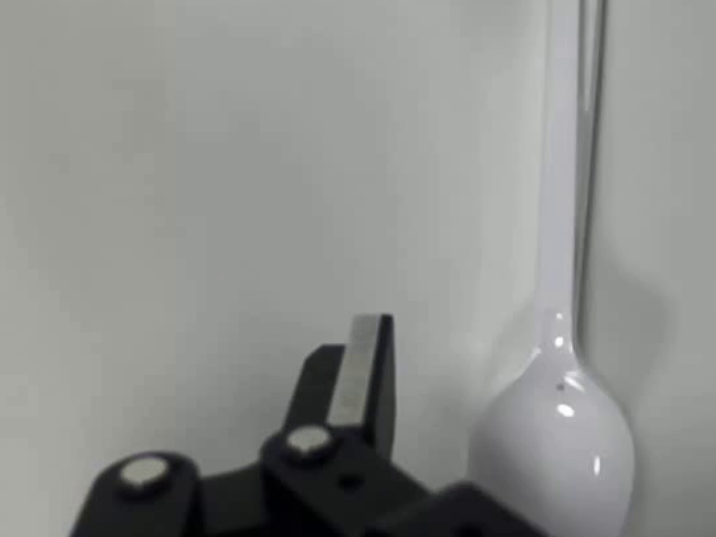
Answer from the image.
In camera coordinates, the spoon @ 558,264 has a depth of 7.8 inches.
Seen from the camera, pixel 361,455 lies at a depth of 4.5 inches.
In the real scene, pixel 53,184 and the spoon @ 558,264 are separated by 4.3 inches, point to point.
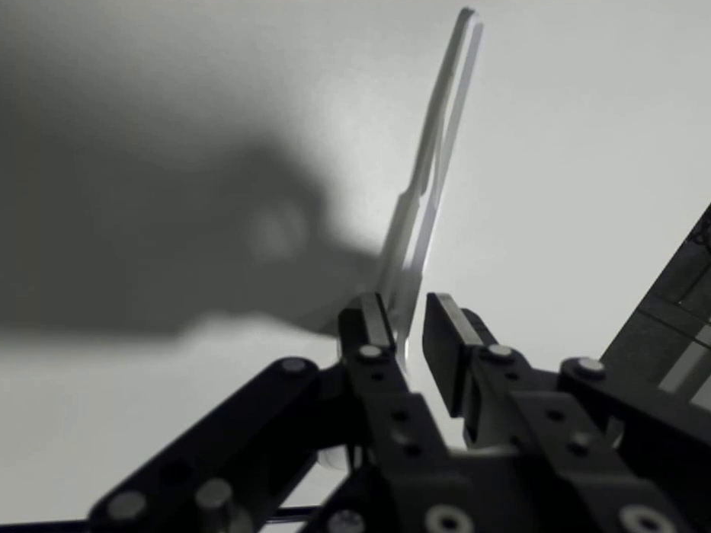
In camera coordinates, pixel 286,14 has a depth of 4.6 inches.
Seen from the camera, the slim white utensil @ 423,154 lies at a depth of 6.2 inches.
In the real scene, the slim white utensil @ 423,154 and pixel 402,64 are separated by 1.1 inches, point to point.
